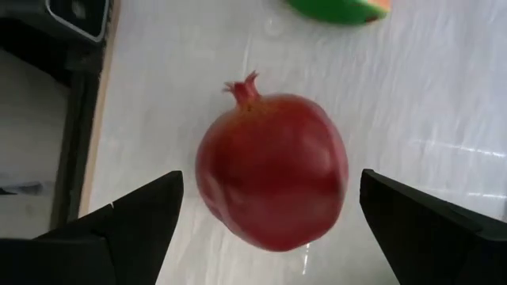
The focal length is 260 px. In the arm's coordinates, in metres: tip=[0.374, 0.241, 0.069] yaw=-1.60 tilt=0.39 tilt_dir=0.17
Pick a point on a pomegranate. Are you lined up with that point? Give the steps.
Pomegranate: at (271, 168)
Going straight down, the gripper lands at: (276, 182)
Error right in the picture ≈ -0.002 m
Error up in the picture ≈ 0.006 m
Picture right, in the arm's axes = (cos(yaw), sin(yaw)) = (cos(-1.60), sin(-1.60)) = (-0.029, -1.000)
Picture up, in the arm's axes = (-sin(yaw), cos(yaw)) = (1.000, -0.029)
Move = error right × picture right + error up × picture up = -0.002 × (-0.029, -1.000) + 0.006 × (1.000, -0.029) = (0.006, 0.002) m
Goal = tip + move = (0.374, 0.241) + (0.006, 0.002) = (0.380, 0.243) m
Distance to move = √(0.006² + 0.002²) = 0.006 m
Lined up (within 0.02 m)? 0.006 < 0.02, so yes
